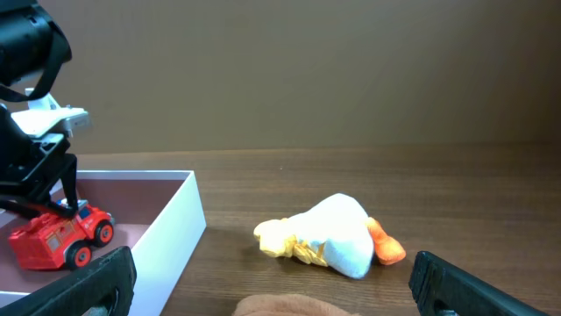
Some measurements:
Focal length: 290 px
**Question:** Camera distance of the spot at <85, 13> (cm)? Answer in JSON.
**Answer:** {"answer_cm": 53.7}

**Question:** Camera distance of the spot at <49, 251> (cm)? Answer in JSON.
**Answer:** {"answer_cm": 31.1}

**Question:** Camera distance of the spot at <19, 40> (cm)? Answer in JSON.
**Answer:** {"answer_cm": 23.5}

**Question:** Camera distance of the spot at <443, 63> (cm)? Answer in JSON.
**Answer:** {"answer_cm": 52.6}

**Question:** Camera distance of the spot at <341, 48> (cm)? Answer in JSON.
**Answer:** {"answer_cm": 52.9}

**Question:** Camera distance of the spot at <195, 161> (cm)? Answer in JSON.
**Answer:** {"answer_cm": 61.1}

